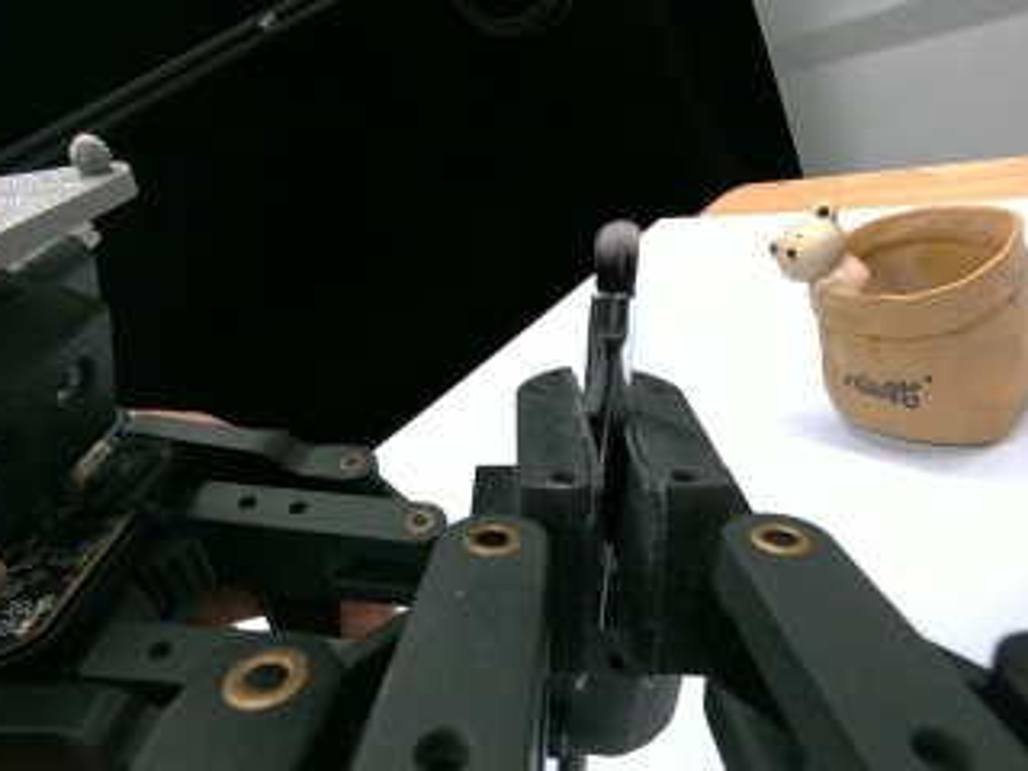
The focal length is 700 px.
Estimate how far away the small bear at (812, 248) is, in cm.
27.1
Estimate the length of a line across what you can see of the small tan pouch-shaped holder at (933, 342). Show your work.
Physical size: about 9.9 cm
Opposite edges: (913, 209), (948, 441)
Apparent size = sqrt((948 - 913)^2 + (441 - 209)^2) = 235 px
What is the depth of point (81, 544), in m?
0.12
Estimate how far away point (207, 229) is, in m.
1.03
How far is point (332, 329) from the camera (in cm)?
115.0
